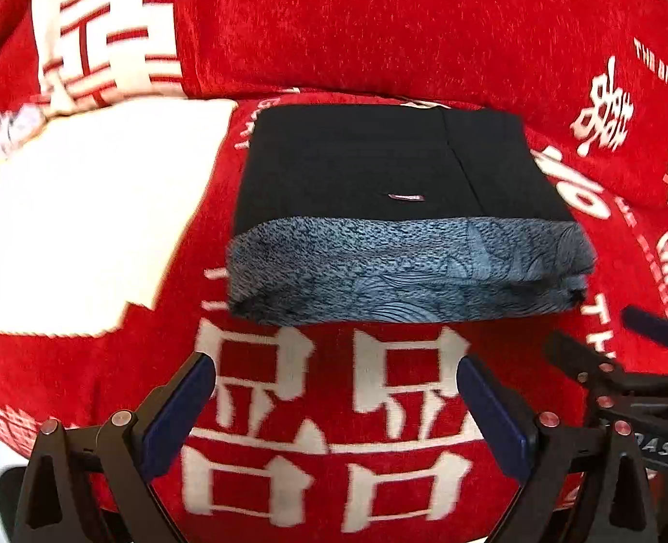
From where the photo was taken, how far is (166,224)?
23.8 centimetres

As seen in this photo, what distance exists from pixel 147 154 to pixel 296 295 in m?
0.286

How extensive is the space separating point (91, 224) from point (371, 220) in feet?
0.949

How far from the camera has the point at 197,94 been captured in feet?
1.175

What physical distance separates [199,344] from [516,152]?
30.6 cm

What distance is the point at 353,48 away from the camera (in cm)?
30.1

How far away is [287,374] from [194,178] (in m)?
0.218

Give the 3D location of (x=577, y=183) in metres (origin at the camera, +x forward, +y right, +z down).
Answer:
(0.327, 0.372, -0.133)

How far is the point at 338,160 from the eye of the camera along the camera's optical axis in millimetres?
199

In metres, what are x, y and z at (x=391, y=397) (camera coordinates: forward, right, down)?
(0.177, 0.037, 0.081)

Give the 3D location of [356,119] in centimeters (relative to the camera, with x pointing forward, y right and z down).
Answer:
(23.1, 2.0, -13.0)

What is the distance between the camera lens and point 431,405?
0.176m

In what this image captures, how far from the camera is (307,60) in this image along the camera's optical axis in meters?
0.323

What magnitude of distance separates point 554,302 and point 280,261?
220 millimetres

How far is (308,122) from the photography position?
0.753ft

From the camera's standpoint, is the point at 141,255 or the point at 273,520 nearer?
the point at 273,520

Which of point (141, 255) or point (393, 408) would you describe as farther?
point (141, 255)

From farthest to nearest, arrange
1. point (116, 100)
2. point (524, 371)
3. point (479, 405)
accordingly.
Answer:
point (116, 100)
point (524, 371)
point (479, 405)

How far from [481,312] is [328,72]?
352mm

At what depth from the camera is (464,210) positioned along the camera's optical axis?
17.9 cm

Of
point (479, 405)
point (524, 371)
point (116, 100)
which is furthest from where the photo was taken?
point (116, 100)

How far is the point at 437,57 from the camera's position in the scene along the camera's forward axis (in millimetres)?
298

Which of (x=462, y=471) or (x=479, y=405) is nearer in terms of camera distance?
(x=479, y=405)
